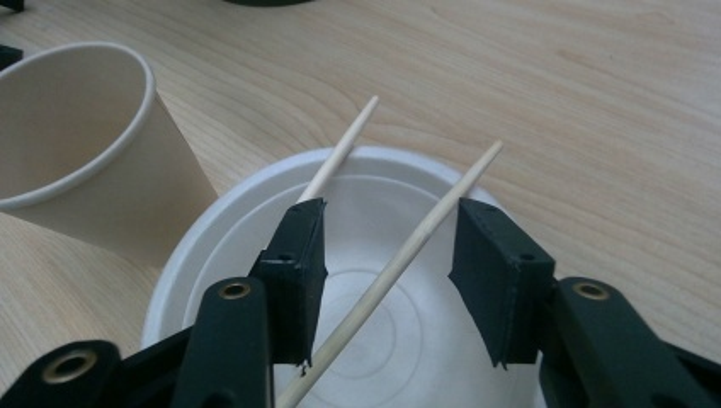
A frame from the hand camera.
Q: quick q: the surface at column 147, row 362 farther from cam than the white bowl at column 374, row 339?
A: No
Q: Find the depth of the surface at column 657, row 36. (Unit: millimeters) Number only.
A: 227
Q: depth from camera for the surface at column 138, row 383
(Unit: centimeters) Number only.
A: 6.1
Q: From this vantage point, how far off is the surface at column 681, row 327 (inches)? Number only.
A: 5.9
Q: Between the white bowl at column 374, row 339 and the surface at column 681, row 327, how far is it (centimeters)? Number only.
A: 12.4
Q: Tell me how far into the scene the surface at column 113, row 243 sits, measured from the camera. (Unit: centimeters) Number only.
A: 15.2
